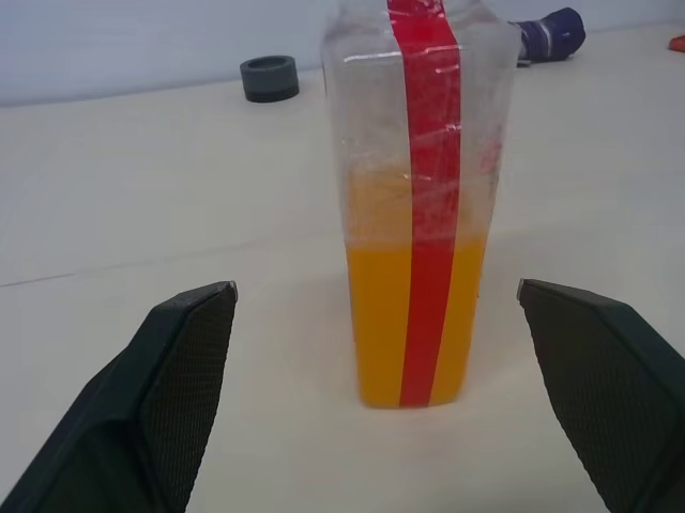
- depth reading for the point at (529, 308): 10.6 cm
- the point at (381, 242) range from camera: 11.9 cm
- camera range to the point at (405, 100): 9.8 cm
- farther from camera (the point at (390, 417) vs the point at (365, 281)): the point at (390, 417)
